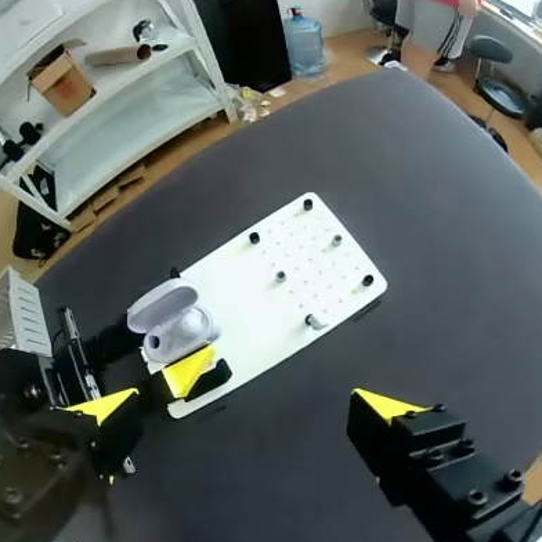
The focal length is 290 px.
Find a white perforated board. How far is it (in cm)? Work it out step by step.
Position in the image: (260, 313)
Edge pixels: (217, 249), (285, 358)
Size in pixels = √((285 − 217)² + (358 − 249)²) = 128 px
Actual size ≈ 15.8 cm
Distance from the camera = focal length × actual size / size in pixels = 290 × 15.8 / 128 = 35.8 cm
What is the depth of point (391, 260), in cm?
32.4
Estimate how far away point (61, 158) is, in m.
1.457
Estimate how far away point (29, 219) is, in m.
1.343
